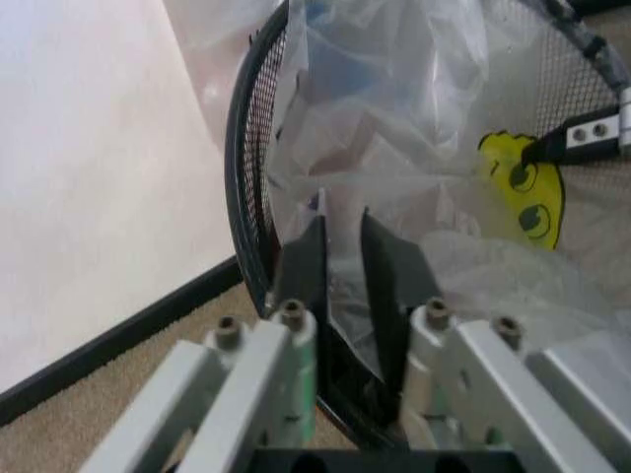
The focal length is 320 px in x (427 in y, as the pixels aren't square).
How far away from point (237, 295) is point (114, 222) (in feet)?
0.714

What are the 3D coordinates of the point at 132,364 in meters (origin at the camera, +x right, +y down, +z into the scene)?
(-0.307, 0.161, 0.536)

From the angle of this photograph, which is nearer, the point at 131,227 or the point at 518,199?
the point at 518,199

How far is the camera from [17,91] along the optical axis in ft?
1.027

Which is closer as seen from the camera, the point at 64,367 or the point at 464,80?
the point at 464,80

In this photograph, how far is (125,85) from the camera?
350mm

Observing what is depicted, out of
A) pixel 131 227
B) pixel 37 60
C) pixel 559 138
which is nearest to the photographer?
pixel 559 138

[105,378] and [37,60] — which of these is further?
[105,378]

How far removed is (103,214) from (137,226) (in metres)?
0.043

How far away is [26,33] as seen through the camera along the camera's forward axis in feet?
0.966

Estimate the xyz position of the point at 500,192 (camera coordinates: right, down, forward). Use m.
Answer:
(0.139, -0.025, 0.237)

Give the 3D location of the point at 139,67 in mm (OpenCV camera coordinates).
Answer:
(-191, -140, 347)

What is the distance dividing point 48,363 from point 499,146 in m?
0.644

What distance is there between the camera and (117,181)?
39.9cm

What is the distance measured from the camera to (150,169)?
0.409m

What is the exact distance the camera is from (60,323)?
18.47 inches

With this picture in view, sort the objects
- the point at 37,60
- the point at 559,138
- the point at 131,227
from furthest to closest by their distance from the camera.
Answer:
1. the point at 131,227
2. the point at 37,60
3. the point at 559,138

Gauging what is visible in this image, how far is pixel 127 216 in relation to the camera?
0.427 meters

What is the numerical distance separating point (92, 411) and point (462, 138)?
600mm

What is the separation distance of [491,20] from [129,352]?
607 mm

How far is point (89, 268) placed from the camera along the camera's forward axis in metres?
0.443

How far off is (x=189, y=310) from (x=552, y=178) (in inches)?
20.93

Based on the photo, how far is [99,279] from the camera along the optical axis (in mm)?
458
